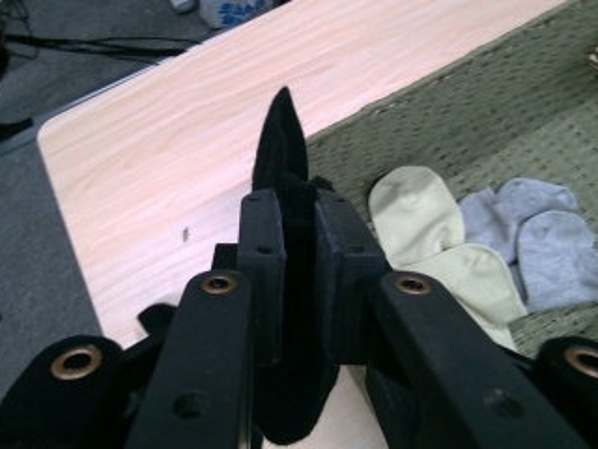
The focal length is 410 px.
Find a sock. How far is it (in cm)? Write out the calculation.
Position in the image: (572, 277)
Edge pixels: (563, 213), (579, 303)
Span in the image = sqrt((579 - 563)^2 + (303 - 213)^2) = 91 px
Real span: about 7.5 cm
Distance = focal length * real span / span in the image = 410 * 7.5 / 91 = 33.8 cm
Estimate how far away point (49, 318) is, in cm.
109.1
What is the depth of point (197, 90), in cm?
48.0
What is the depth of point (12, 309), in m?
1.12
